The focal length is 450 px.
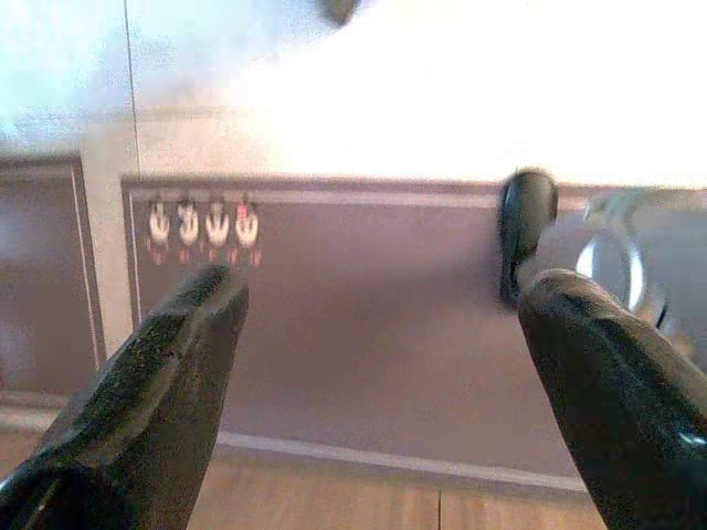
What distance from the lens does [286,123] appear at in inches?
24.70

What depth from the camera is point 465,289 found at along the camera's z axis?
614mm

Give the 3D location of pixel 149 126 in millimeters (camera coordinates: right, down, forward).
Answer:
(-306, -203, 664)

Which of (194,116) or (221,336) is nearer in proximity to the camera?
(221,336)

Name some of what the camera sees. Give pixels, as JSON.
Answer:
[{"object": "dark panel", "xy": [365, 320]}]

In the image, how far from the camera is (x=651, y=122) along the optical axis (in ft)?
1.791

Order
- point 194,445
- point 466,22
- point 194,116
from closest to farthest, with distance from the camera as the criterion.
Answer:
point 194,445 → point 466,22 → point 194,116

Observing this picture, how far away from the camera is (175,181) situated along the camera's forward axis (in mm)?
669

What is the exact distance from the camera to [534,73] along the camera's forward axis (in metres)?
0.561

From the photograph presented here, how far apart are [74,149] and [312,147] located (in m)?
0.380

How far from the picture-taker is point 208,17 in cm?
62.1

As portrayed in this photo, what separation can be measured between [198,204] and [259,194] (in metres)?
0.097

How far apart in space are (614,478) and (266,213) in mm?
616

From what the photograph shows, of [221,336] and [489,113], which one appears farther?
[489,113]

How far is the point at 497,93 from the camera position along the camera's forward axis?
57.2 cm

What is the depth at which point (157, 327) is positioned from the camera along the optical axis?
7.1cm

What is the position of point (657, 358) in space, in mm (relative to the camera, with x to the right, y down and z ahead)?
(44, 14, 65)

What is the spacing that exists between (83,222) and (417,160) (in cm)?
52.8
